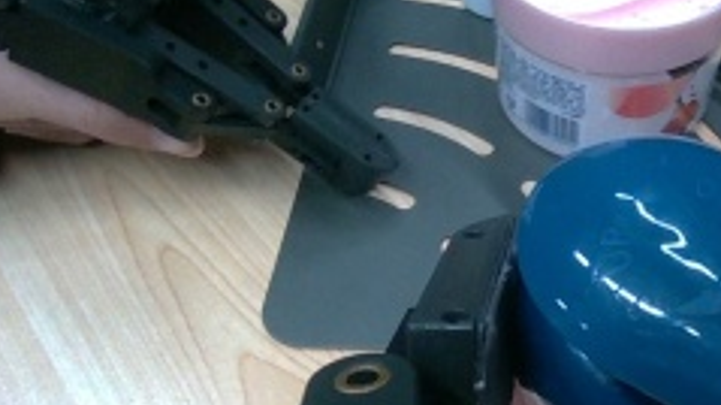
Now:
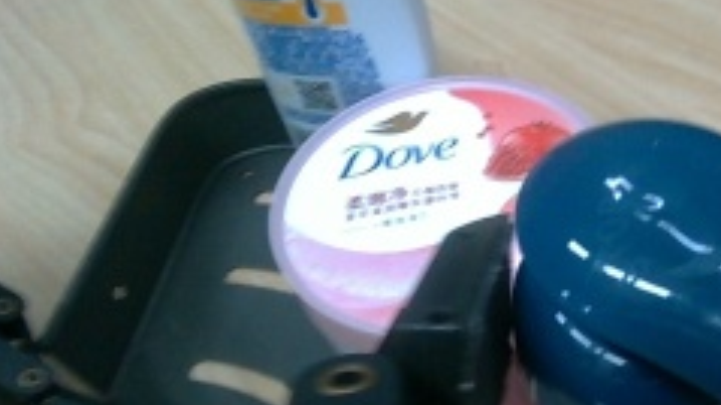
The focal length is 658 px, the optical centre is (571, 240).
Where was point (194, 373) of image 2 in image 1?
[377, 113]
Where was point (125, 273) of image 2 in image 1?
[321, 31]
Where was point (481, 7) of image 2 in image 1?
out of view
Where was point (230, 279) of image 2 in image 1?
[393, 51]
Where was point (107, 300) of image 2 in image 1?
[313, 48]
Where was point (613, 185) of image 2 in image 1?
moved
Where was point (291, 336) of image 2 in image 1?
[452, 93]
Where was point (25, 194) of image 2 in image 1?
out of view
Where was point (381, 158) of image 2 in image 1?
out of view
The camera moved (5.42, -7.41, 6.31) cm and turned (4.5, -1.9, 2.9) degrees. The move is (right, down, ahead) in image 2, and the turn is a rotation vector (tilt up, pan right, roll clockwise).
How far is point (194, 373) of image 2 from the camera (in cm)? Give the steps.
In image 1: (377, 113)
Lens distortion: small
With the camera's turn undone = (377, 113) rotated by (-4.5, 1.9, -2.9) degrees = (398, 176)
Parallax in x = 398 - 194 = 204 px
Pixels from centre = 398 - 571 = -173 px
Depth = (focal length · move right - pixels from centre · move ahead) / parallax = (658 · 5.42 - (-173) · 6.31) / 204 = (3566.36 - (-1091.63)) / 204 = 4657.99 / 204 = 22.8 cm
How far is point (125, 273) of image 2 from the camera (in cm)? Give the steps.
In image 1: (321, 31)
Lens distortion: small
With the camera's turn undone = (321, 31) rotated by (-4.5, 1.9, -2.9) degrees = (342, 101)
Parallax in x = 342 - 125 = 217 px
Pixels from centre = 342 - 571 = -229 px
Depth = (focal length · move right - pixels from centre · move ahead) / parallax = (658 · 5.42 - (-229) · 6.31) / 217 = (3566.36 - (-1444.99)) / 217 = 5011.35 / 217 = 23.1 cm
